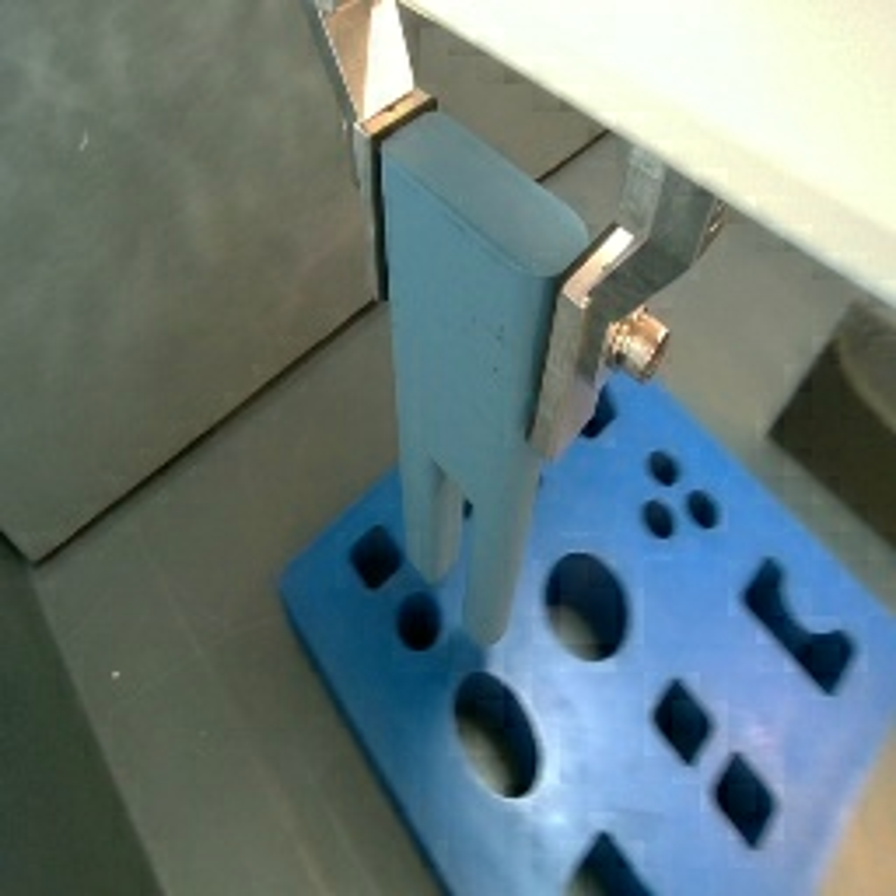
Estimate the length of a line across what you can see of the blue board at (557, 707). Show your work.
True size ≈ 24.4 cm
Opposite edges: (394, 801), (825, 554)
Size in the image = √((825 - 394)² + (801 - 554)²) = 497 px
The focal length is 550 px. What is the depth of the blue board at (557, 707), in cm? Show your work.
Distance = focal length × true size / size in the image = 550 × 24.4 / 497 = 27.0 cm
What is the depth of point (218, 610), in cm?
31.1
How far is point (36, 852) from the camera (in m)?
0.20
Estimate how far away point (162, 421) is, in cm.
33.9
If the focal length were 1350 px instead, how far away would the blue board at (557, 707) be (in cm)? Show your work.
Distance = focal length × true size / size in the image = 1350 × 24.4 / 497 = 66.3 cm
